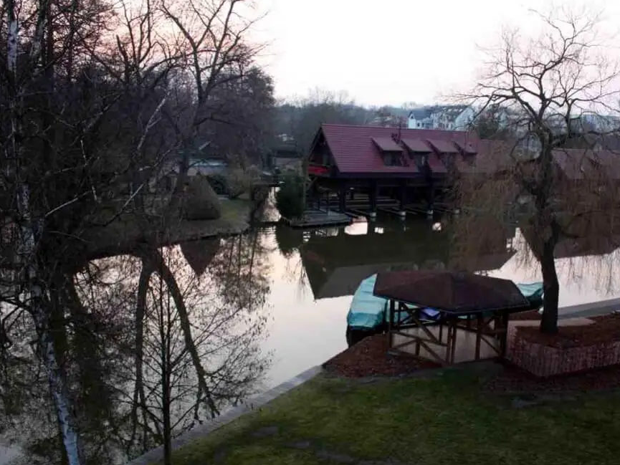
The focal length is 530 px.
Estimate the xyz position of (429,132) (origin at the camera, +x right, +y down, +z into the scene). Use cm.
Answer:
(843, -701, 3733)

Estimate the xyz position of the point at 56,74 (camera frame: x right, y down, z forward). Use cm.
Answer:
(-643, -403, 1391)

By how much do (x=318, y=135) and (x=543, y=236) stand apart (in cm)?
2425

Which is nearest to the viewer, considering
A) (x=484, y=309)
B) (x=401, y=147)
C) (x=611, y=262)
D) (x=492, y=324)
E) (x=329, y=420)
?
(x=329, y=420)

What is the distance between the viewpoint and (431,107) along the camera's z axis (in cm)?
1896

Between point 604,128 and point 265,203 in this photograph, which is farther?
point 265,203

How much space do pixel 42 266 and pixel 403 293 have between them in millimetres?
6999

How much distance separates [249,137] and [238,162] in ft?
7.76

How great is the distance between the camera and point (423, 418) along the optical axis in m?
9.18

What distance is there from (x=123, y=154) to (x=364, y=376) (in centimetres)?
1253

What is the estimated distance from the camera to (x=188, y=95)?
1320 inches

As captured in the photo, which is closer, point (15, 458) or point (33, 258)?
point (33, 258)

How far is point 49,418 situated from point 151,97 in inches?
620

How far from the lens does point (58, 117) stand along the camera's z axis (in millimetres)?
7440

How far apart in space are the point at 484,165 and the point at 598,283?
29.5 feet

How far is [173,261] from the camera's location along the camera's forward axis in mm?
9652

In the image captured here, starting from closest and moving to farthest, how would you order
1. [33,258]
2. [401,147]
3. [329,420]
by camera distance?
[33,258]
[329,420]
[401,147]

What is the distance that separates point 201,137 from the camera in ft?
143

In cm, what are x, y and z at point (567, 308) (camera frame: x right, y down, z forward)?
(772, 228, 1573)

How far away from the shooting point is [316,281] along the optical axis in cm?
2148

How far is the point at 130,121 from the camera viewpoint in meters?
20.5

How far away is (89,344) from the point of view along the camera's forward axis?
40.8ft
